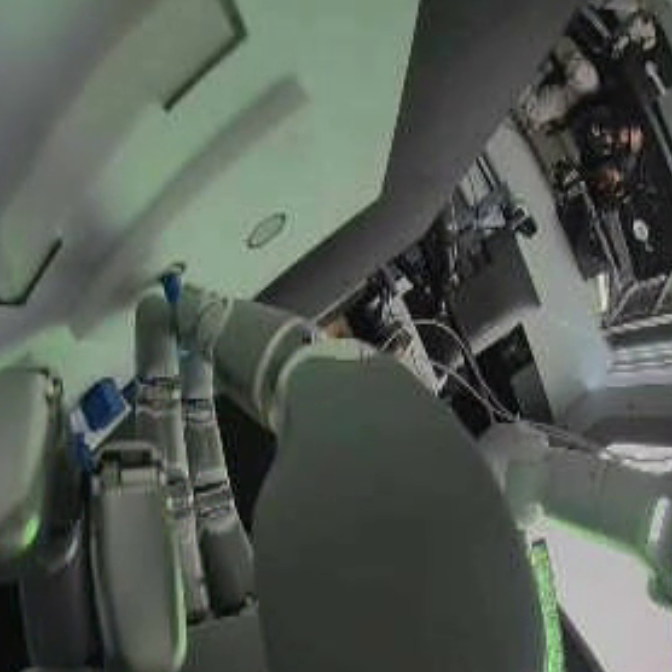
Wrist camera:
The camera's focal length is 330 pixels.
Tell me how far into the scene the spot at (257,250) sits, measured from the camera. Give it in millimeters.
174
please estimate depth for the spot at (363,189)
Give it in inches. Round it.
9
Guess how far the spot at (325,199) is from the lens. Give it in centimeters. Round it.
19
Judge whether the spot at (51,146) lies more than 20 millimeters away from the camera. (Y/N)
Y
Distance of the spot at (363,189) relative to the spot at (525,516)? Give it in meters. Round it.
0.42
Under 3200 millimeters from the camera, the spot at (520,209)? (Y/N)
Y
